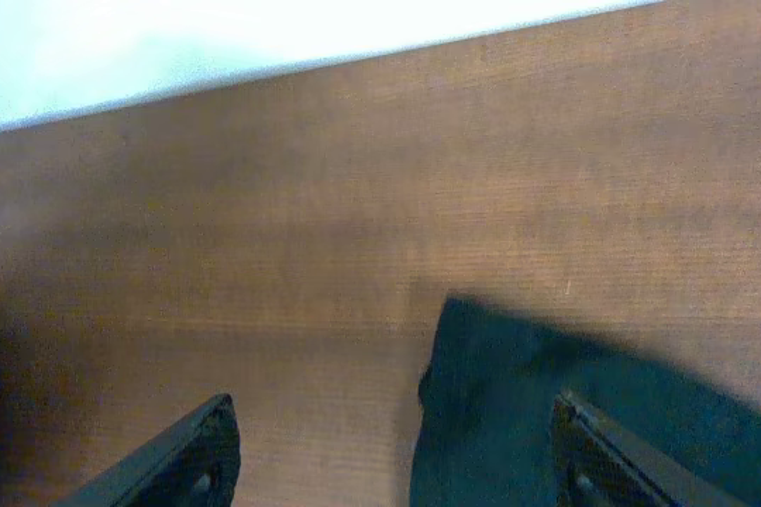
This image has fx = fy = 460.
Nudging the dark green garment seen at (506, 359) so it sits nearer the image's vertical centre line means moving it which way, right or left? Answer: left
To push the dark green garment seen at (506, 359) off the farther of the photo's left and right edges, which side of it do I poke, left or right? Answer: right
